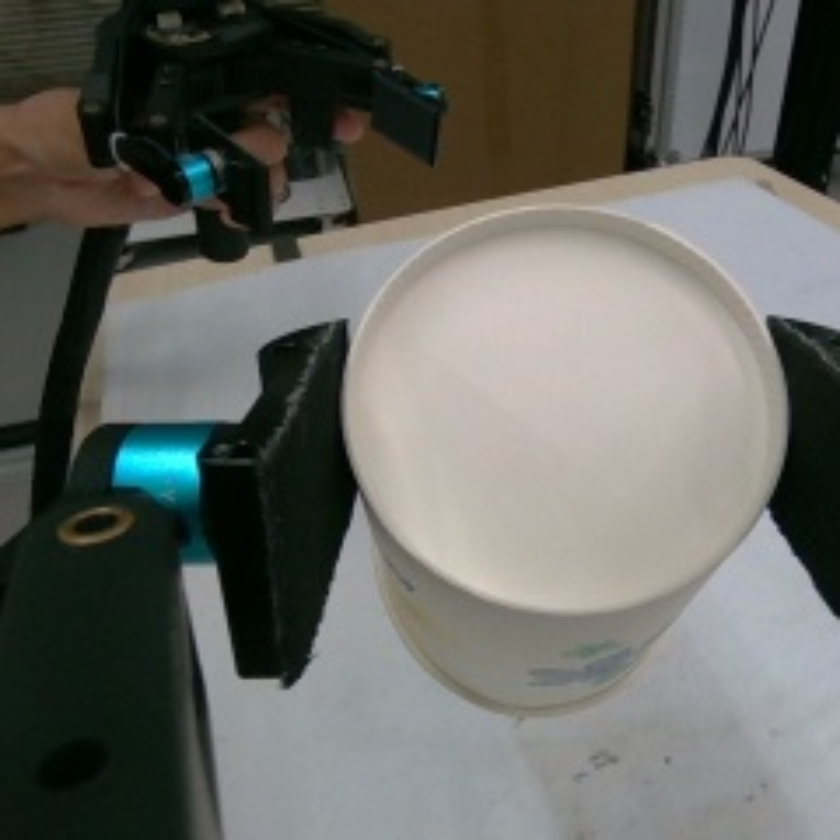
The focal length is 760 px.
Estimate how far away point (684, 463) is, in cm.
9.4
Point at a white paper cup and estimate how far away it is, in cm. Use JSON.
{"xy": [551, 460], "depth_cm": 9.4}
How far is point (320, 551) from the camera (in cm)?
9.1
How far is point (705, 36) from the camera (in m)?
1.842
